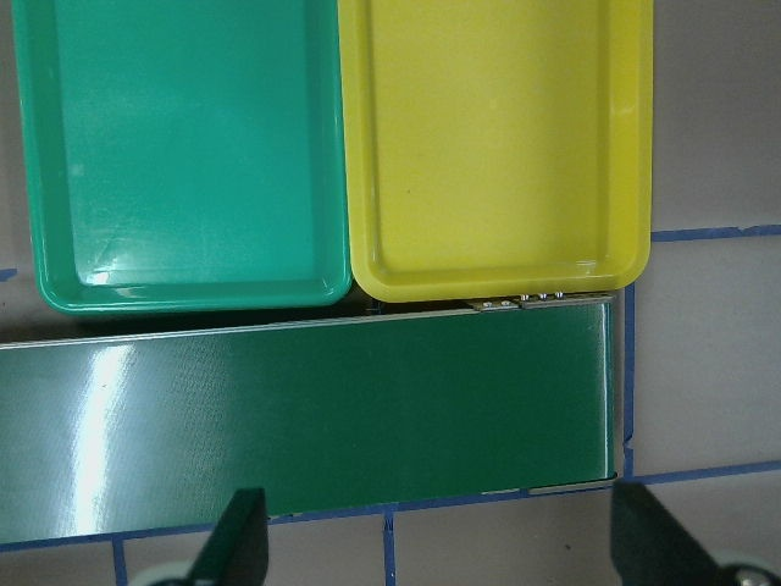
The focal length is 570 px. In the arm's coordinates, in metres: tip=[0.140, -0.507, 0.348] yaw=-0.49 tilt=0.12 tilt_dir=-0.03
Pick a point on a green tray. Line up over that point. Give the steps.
Green tray: at (183, 119)
Where the gripper would land: (370, 348)
Offset right in the picture ~ -0.146 m
Offset up in the picture ~ 0.187 m
Picture right, in the arm's axes = (cos(yaw), sin(yaw)) = (cos(-0.49), sin(-0.49)) = (0.882, -0.471)
Picture up, in the arm's axes = (-sin(yaw), cos(yaw)) = (0.471, 0.882)
Move = offset right * picture right + offset up * picture up = -0.146 * (0.882, -0.471) + 0.187 * (0.471, 0.882) = (-0.041, 0.234) m
Goal = tip + move = (0.140, -0.507) + (-0.041, 0.234) = (0.099, -0.273) m
Length of the move = sqrt((-0.041)**2 + 0.234**2) = 0.238 m
Lined up already (within 0.02 m)? 0.238 >= 0.02, so no
